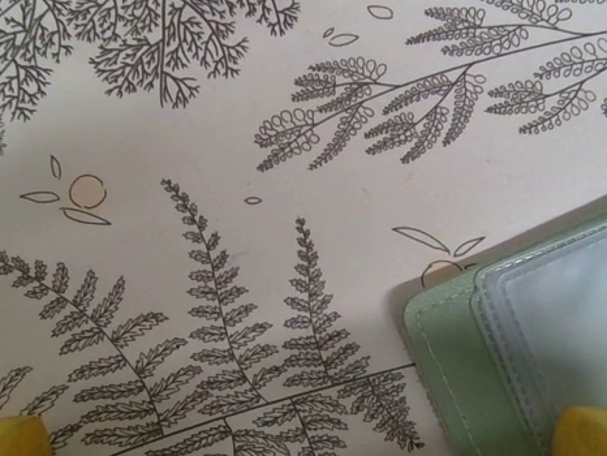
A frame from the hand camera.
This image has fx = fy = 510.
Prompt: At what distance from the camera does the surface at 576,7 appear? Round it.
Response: 4 in

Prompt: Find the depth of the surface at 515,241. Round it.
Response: 4 in

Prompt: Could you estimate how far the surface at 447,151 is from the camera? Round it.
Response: 4 in

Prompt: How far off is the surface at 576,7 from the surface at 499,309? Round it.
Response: 3 in

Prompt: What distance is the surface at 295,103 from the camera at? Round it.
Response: 4 in

